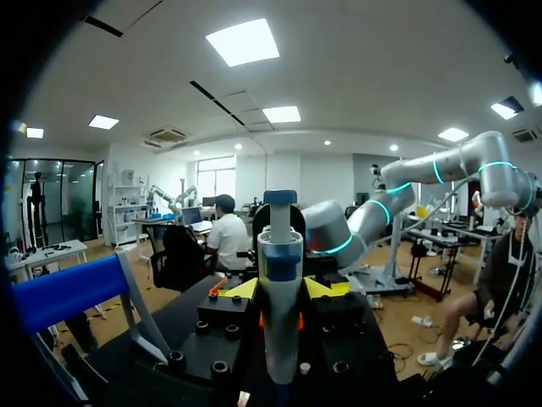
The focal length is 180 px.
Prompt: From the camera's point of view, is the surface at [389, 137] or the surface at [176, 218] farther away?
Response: The surface at [389, 137].

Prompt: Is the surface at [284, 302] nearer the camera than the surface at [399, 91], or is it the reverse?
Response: The surface at [284, 302].

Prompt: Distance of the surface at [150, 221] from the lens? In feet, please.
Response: Around 8.0 ft.

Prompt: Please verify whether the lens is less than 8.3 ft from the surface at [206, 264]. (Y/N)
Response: Y.

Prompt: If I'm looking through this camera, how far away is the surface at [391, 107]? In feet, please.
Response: Around 7.0 ft.

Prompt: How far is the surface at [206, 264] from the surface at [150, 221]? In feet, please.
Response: Around 6.2 ft.

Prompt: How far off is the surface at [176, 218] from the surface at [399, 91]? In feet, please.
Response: Around 12.7 ft.

